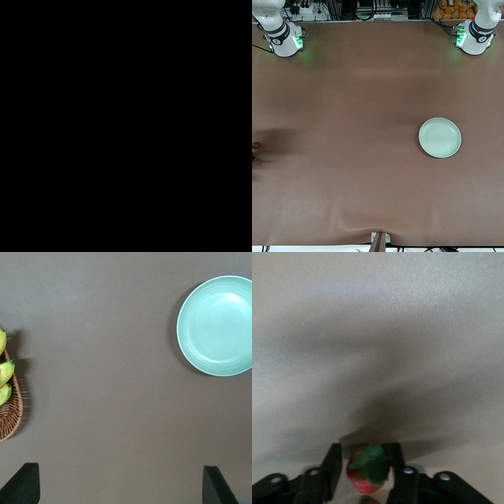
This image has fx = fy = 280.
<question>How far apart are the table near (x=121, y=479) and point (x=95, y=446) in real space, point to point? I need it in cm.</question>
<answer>10.3 cm</answer>
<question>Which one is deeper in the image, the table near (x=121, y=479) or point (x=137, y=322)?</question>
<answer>the table near (x=121, y=479)</answer>
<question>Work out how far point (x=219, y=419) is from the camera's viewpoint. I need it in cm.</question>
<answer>61.6 cm</answer>
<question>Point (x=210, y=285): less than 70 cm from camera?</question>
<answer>yes</answer>
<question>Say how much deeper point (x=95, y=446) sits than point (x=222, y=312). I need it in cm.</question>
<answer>9.1 cm</answer>
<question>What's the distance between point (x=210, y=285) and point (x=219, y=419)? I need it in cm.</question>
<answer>29.0 cm</answer>
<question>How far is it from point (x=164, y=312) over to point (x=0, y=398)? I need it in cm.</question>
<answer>37.8 cm</answer>
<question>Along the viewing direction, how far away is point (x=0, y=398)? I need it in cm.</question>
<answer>57.8 cm</answer>
